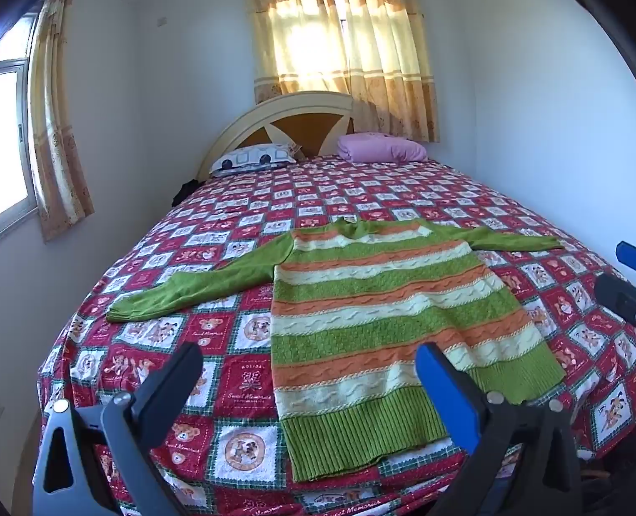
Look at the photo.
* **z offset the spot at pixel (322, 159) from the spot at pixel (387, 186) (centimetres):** 72.0
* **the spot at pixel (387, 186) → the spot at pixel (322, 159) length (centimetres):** 86.1
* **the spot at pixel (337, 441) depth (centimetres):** 21.2
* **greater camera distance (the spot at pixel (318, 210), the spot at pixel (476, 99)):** spot at pixel (476, 99)
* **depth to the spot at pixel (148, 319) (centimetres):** 39.2
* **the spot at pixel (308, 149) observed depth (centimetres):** 187.6
